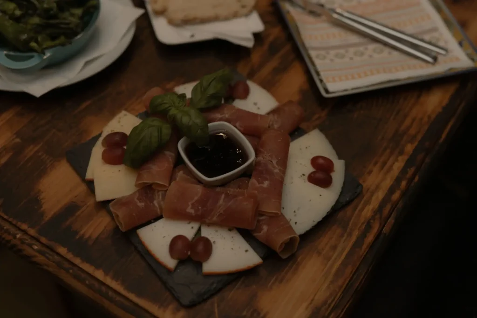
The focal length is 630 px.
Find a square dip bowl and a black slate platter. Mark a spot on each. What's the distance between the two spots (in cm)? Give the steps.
Square dip bowl: at (235, 138), depth ≈ 63.0 cm
Black slate platter: at (190, 269), depth ≈ 58.1 cm
Difference in the image plane ≈ 12.9 cm
Depth difference = 63.0 - 58.1 = 4.9 cm
Straight-line distance = √(difference in the image plane² + depth difference²) = √(12.9² + 4.9²) = 13.8 cm
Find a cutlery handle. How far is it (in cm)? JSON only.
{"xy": [392, 32], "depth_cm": 76.1}
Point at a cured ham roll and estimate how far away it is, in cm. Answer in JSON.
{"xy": [210, 205], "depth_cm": 59.2}
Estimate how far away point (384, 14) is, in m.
0.788
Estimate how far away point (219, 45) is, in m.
0.779
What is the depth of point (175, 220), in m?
0.600
